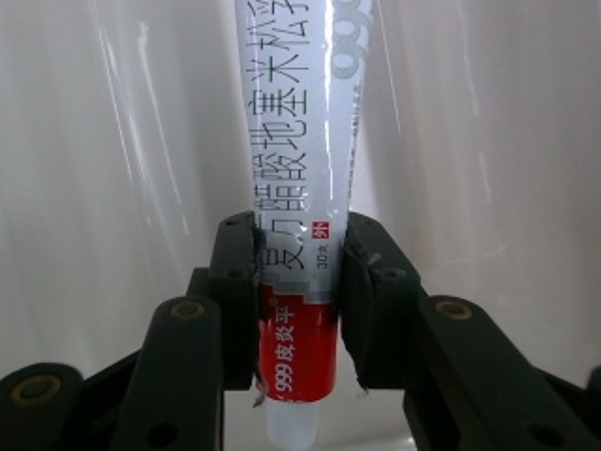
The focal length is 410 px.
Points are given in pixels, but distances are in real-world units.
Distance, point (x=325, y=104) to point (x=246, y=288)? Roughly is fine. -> About 4 cm.
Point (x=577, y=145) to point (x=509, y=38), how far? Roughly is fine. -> About 7 cm.
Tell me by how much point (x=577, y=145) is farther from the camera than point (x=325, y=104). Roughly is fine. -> About 15 cm.
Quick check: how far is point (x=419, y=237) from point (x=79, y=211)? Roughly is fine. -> About 19 cm.
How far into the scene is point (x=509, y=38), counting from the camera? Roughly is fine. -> About 22 cm.
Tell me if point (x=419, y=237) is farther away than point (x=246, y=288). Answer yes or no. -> Yes.
